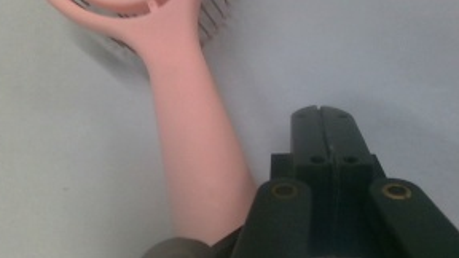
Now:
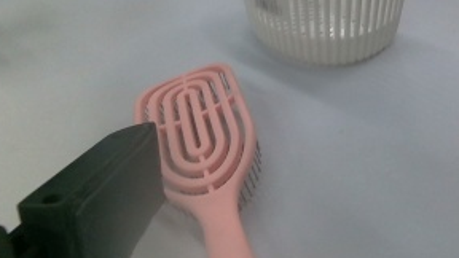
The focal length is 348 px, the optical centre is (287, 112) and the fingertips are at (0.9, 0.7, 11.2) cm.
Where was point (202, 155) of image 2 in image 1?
out of view
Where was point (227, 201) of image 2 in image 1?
[178, 25]
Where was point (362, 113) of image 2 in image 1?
out of view
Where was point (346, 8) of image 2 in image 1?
out of view
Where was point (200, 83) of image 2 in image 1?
out of view
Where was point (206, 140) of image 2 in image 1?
out of view
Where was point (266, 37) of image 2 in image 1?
out of view
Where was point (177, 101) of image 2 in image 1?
out of view
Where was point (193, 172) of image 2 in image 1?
out of view
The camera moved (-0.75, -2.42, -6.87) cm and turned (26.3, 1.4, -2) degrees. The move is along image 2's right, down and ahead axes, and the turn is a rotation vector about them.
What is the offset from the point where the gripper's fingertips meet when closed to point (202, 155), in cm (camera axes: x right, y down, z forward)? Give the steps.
Match in image 1: out of view, so can't triangulate
Depth ≈ 20.5 cm
Right of the camera = (x − centre x) × depth / focal length = (202 − 287) × 20.5 / 348 = -5.0 cm
Down from the camera = (y − centre y) × depth / focal length = (155 − 112) × 20.5 / 348 = 2.5 cm
From the fingertips = (right, down, depth) − fingertips = (-5.0, 2.5, 20.5) − (0.9, 0.7, 11.2) = (-5.9, 1.8, 9.3) cm
If I closed now, would that point be between the fingertips? no
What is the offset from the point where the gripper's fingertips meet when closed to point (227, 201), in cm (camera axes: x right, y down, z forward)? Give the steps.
Match in image 1: (178, 25)
Lens distortion: small
With the camera's turn undone = (178, 25) rotated by (-26.3, -1.4, 2) degrees = (170, 184)
Parallax in x = 170 − 227 = -57 px
Pixels from centre = 170 − 287 = -117 px
Depth = (focal length × move right − pixels from centre × move ahead) / parallax = (348 × (-0.75) − (-117) × (-6.87)) / (-57) = (-261 − 803.79) / (-57) = -1064.79 / (-57) = 18.7 cm
Right of the camera = (x − centre x) × depth / focal length = (227 − 287) × 18.7 / 348 = -3.2 cm
Down from the camera = (y − centre y) × depth / focal length = (201 − 112) × 18.7 / 348 = 4.8 cm
From the fingertips = (right, down, depth) − fingertips = (-3.2, 4.8, 18.7) − (0.9, 0.7, 11.2) = (-4.1, 4.1, 7.5) cm
If I closed now, would that point be between the fingertips? no
